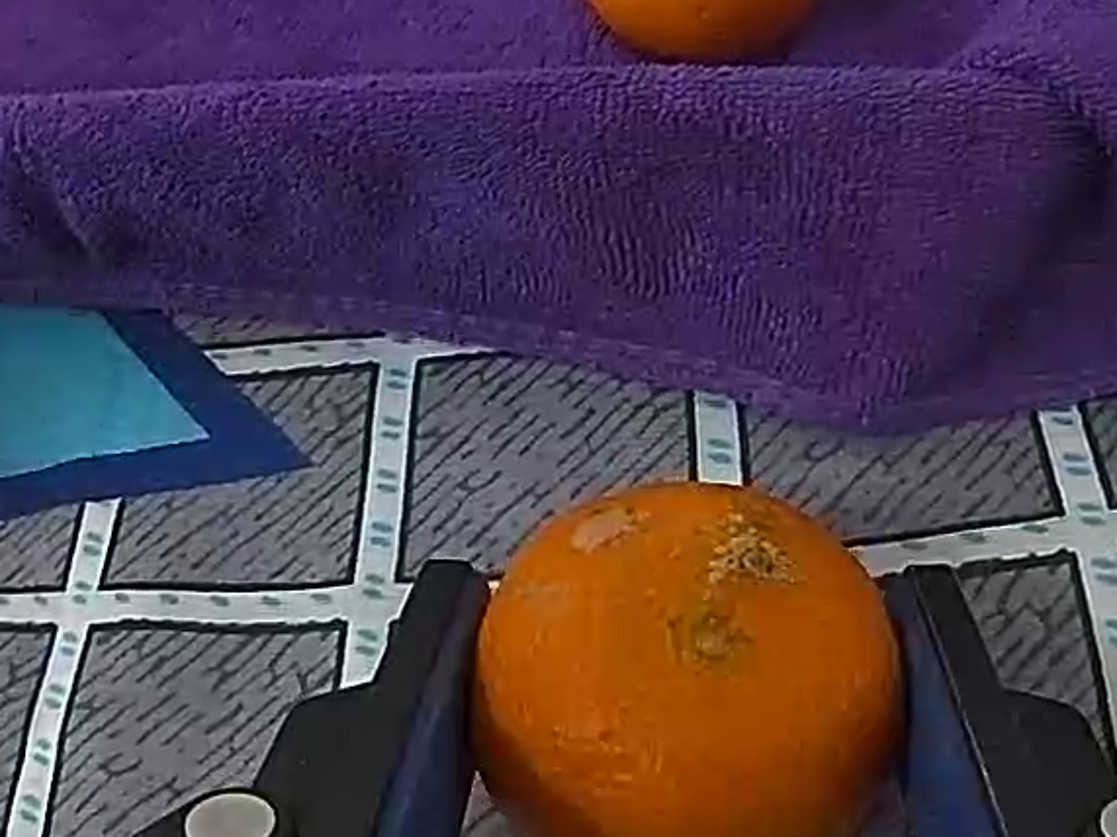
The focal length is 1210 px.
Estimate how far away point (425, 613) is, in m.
0.106
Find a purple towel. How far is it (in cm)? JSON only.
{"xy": [276, 47], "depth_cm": 21.0}
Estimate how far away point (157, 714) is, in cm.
12.9
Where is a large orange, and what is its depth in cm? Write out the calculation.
Pixel: (689, 665)
Edge pixels: (474, 694), (898, 694)
Size in pixels = 898 - 474 = 424 px
Actual size ≈ 3.7 cm
Depth = focal length * actual size / size in pixels = 1210 * 3.7 / 424 = 10.6 cm
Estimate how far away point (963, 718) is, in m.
0.091
